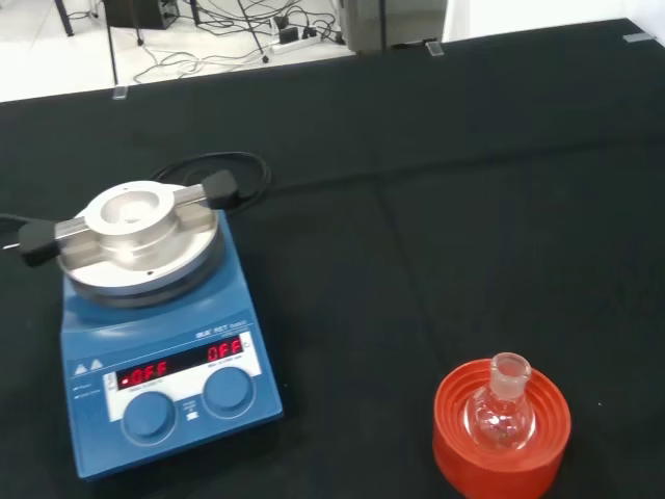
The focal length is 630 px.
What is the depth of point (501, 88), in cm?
91.9
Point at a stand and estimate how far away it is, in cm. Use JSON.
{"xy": [502, 452], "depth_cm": 45.2}
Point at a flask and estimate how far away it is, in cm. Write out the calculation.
Position in the image: (500, 412)
Edges: (468, 401), (528, 401)
Size in pixels = 528 - 468 = 60 px
Physical size: about 4.2 cm
Depth = focal length * physical size / size in pixels = 630 * 4.2 / 60 = 44.1 cm
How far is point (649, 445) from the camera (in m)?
0.49
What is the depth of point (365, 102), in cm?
91.8
